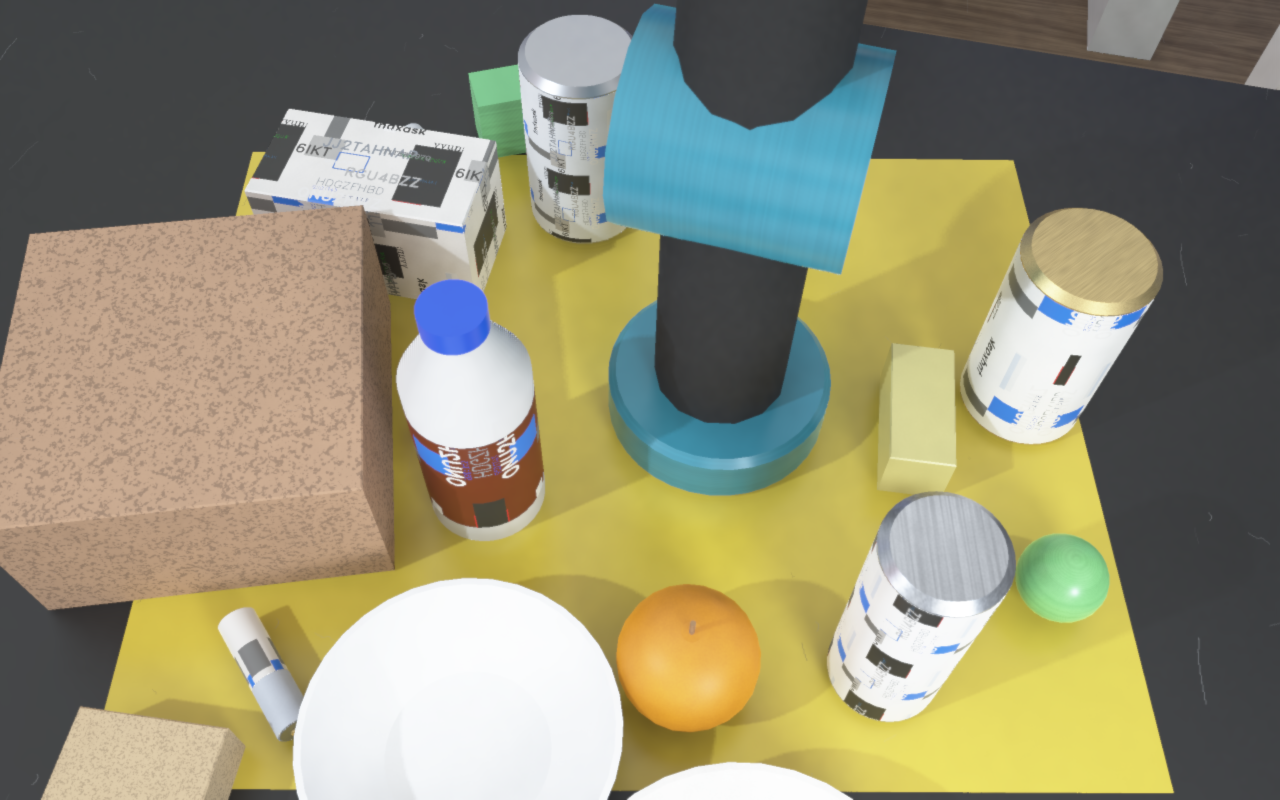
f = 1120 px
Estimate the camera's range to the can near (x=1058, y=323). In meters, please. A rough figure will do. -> 0.52
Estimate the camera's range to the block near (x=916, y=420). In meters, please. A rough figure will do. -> 0.58
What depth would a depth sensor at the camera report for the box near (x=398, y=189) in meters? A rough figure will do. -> 0.61
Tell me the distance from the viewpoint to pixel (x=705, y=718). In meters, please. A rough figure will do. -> 0.49
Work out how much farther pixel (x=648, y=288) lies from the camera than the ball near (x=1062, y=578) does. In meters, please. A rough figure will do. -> 0.14
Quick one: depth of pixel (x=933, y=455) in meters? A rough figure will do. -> 0.57
